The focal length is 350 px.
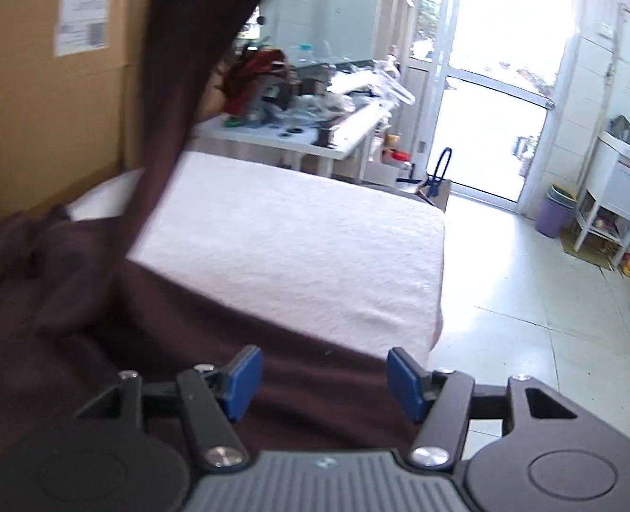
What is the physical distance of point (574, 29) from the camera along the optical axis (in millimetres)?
1346

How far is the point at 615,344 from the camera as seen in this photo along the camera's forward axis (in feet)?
3.67

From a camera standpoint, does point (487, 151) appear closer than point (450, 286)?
No

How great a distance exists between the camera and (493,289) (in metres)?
1.39

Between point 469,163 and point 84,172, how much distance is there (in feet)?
7.40

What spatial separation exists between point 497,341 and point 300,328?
1.15 metres

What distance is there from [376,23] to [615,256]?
2043 millimetres

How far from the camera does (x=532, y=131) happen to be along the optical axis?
1848 mm

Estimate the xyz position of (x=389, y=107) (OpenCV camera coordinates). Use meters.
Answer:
(0.211, -0.430, 0.938)

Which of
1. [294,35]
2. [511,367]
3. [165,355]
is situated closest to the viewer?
[165,355]

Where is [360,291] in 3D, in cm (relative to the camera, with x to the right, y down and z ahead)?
(3.5, 2.8, 27.6)

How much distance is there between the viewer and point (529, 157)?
194.0 centimetres

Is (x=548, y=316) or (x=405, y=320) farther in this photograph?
(x=548, y=316)

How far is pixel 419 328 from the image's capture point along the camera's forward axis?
246mm

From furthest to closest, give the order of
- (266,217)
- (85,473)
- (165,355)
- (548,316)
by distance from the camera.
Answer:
(548,316) > (266,217) > (165,355) > (85,473)

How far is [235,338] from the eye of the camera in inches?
8.23

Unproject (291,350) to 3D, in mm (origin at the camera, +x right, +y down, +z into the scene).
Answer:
(-14, 57, 206)

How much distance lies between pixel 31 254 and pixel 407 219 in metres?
0.38

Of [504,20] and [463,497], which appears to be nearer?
[463,497]

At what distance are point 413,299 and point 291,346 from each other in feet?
0.38

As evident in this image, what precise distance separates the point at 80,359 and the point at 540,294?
1696 mm

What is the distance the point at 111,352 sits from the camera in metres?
0.19

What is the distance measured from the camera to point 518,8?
4.889 feet
